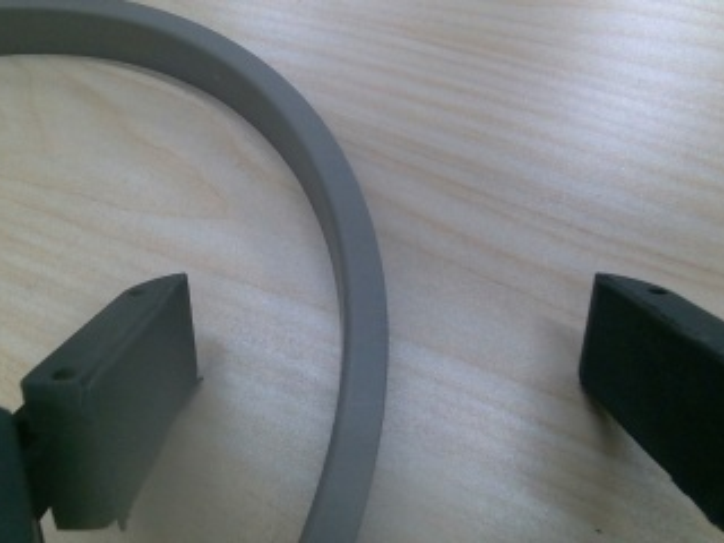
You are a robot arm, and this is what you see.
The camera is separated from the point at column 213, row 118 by 13.6 cm.
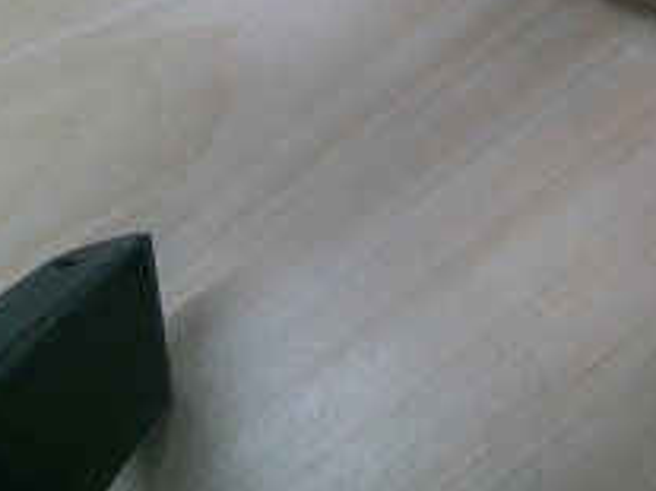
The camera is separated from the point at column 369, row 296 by 10.8 cm.
